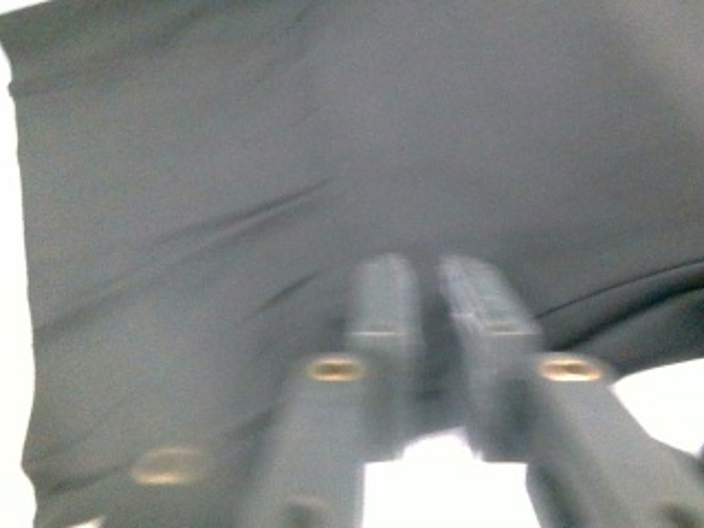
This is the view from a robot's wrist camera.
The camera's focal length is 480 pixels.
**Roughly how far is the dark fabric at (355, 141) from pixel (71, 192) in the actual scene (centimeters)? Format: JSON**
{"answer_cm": 10.7}

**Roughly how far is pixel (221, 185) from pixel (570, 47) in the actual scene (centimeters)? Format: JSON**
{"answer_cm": 12.8}

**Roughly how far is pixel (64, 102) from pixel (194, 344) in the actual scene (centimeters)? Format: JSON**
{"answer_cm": 12.4}

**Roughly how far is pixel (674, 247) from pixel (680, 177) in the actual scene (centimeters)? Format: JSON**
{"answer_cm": 2.2}

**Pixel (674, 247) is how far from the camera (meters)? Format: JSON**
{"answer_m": 0.121}

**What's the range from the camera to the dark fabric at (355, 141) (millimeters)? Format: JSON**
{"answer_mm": 165}

